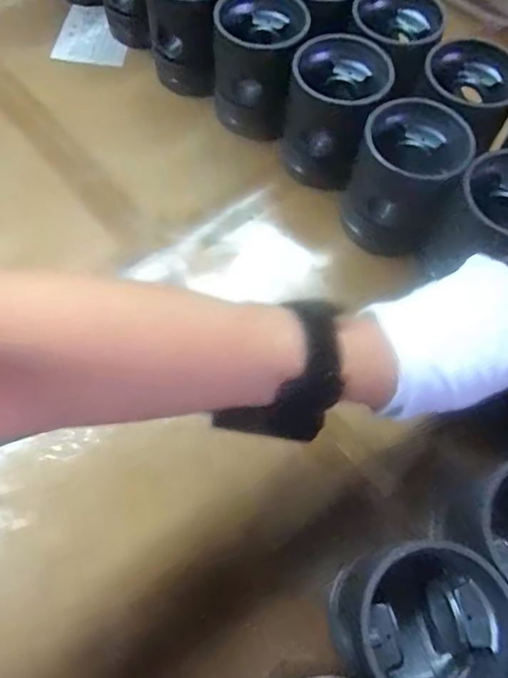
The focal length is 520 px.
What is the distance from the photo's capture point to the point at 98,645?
1.311ft

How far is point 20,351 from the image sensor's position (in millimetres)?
198

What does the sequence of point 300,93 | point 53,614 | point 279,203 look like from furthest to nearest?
point 279,203, point 300,93, point 53,614

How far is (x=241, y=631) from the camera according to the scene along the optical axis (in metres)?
0.40

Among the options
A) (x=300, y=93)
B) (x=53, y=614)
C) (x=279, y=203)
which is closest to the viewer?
(x=53, y=614)

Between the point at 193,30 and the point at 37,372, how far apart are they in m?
0.48

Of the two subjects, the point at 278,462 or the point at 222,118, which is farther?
the point at 222,118

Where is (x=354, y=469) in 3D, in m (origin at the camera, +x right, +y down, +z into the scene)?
(0.085, 0.110, 0.441)

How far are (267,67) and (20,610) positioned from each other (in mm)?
532

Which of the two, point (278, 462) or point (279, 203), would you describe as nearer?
point (278, 462)

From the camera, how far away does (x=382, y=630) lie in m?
0.30

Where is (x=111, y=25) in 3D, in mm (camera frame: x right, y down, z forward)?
(-171, -376, 627)

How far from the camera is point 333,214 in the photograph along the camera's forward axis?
0.54 m

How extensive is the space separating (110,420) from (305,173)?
38.8 centimetres

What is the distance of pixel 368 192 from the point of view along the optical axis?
46.6 centimetres

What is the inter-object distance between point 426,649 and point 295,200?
1.340 ft

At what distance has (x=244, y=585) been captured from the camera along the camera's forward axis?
1.364 ft

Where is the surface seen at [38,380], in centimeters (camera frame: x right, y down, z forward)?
(-8.4, 1.6, 20.5)

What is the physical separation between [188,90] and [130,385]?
1.632ft

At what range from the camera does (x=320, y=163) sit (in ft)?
1.73

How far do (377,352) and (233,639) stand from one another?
0.26 meters

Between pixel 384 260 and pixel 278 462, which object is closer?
pixel 278 462

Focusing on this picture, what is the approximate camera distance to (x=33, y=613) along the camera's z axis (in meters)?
0.41
